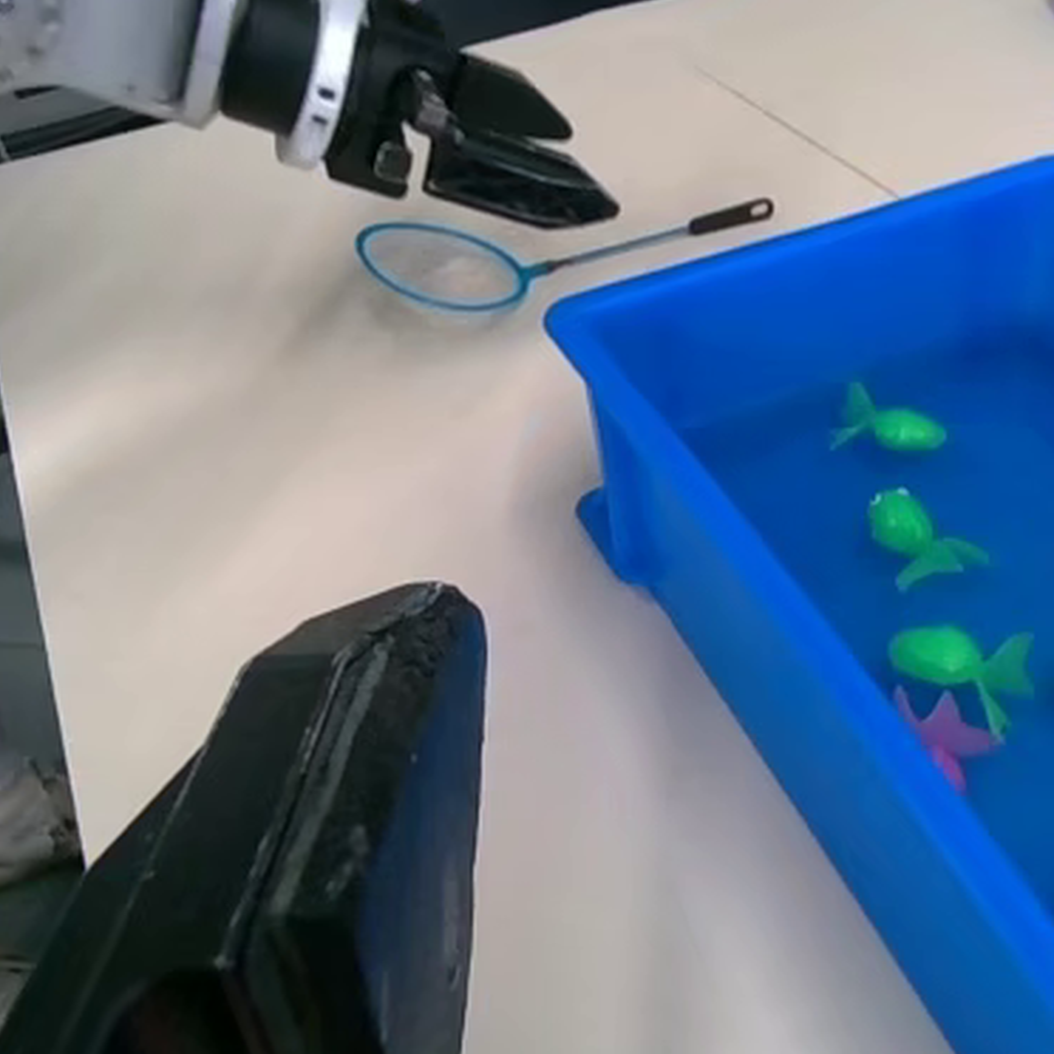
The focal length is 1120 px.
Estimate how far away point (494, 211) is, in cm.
42.4
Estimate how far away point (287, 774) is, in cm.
6.4
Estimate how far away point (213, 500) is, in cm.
39.6
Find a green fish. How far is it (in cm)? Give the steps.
Pixel: (939, 655)
Edges: (921, 626), (1028, 695)
Apparent span = sqrt((1028 - 921)**2 + (695 - 626)**2) = 127 px
Actual span ~ 3.3 cm
Distance = focal length * actual span / apparent span = 1120 * 3.3 / 127 = 29.1 cm
